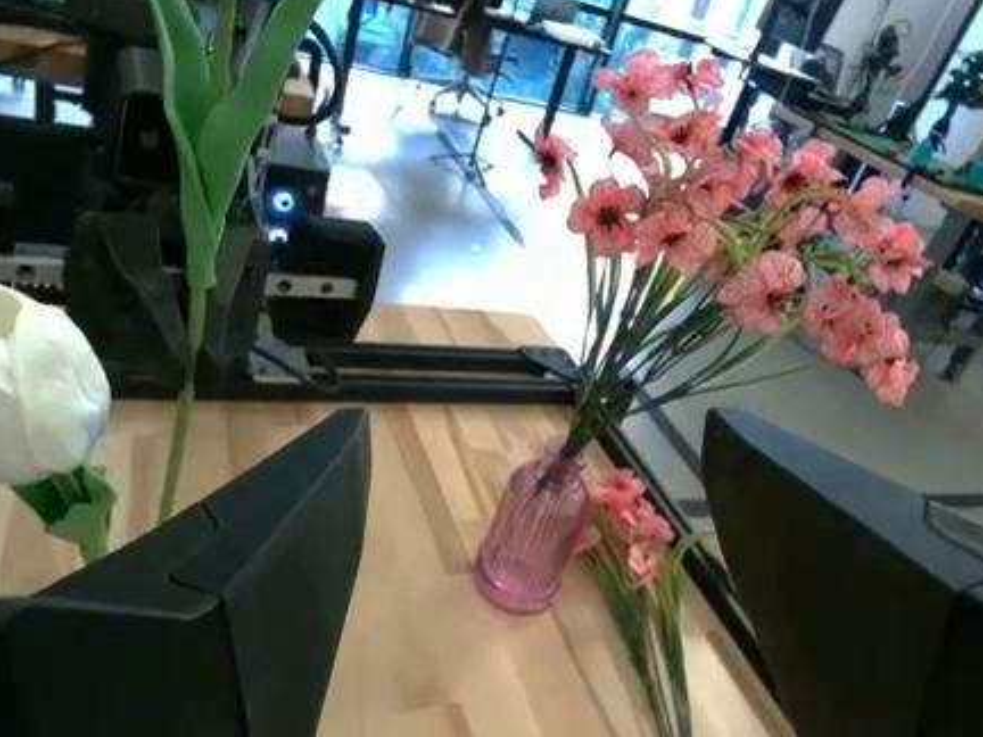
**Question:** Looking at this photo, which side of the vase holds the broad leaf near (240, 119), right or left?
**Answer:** left

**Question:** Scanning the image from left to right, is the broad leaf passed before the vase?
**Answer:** yes

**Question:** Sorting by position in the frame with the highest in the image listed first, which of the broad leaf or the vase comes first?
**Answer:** the broad leaf

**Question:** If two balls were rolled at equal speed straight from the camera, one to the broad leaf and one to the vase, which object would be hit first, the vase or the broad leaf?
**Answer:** the broad leaf

